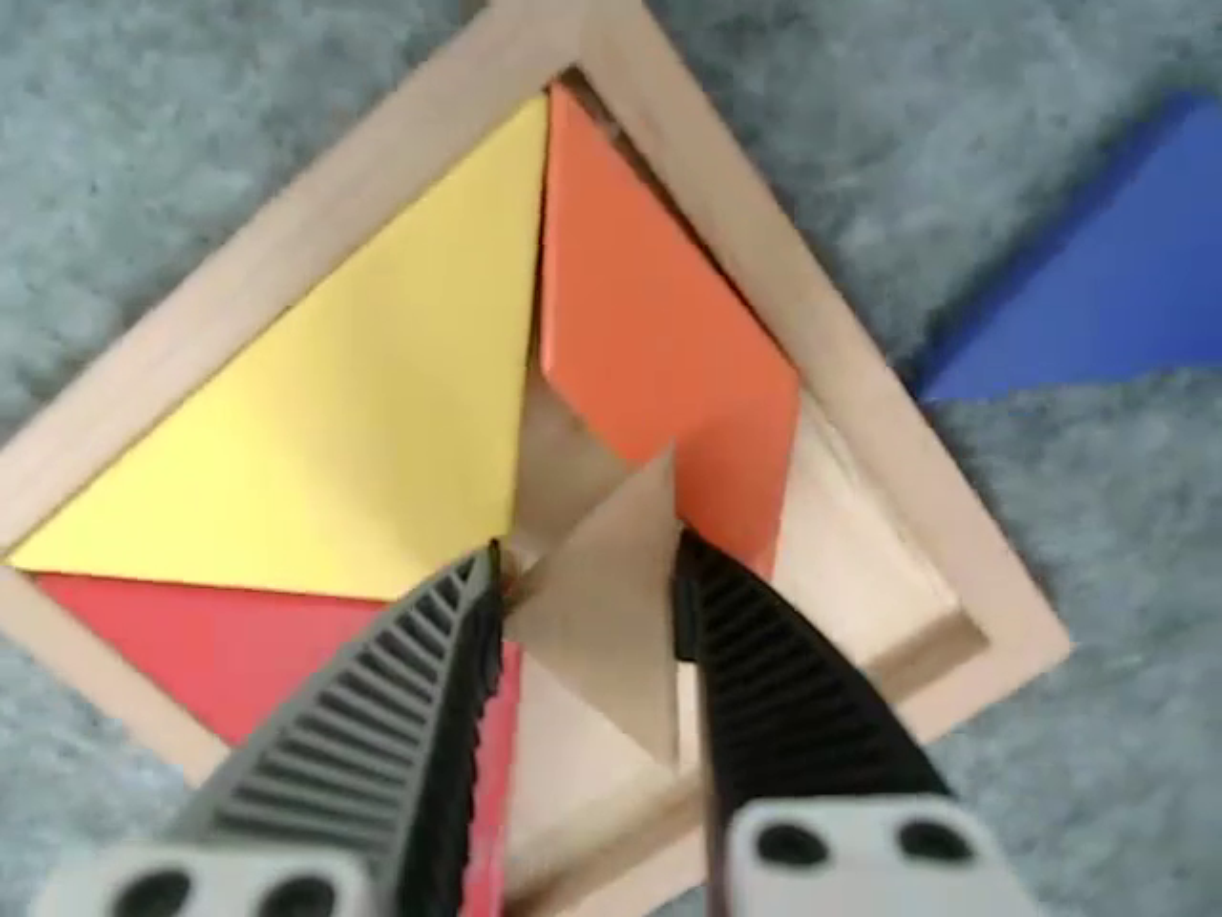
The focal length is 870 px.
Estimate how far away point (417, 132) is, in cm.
9.4
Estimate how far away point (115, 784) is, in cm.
14.7
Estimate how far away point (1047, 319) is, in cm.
10.3
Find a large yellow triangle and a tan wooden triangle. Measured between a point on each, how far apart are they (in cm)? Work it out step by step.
Large yellow triangle: pixel (340, 459), depth ≈ 11.0 cm
Tan wooden triangle: pixel (592, 606), depth ≈ 11.4 cm
Difference across the image ≈ 3.7 cm
Depth difference = 11.4 - 11.0 = 0.4 cm
Total distance = √(difference across the image² + depth difference²) = √(3.7² + 0.4²) = 3.7 cm
